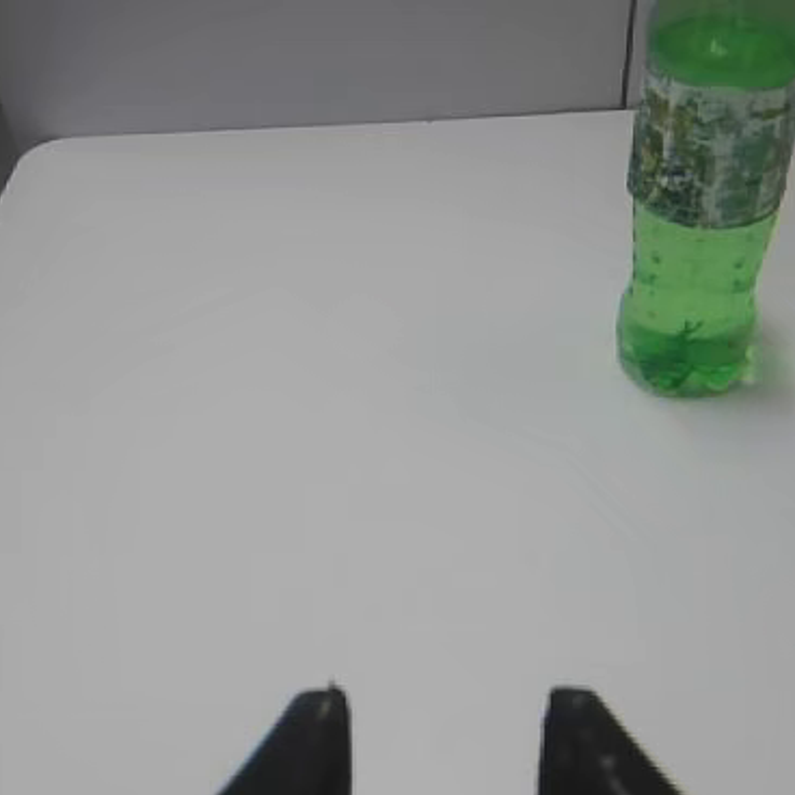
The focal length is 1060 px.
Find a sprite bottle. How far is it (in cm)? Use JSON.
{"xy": [726, 59], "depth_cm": 36.3}
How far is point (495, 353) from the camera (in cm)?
50.3
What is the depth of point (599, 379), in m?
0.488
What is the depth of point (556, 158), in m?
0.620
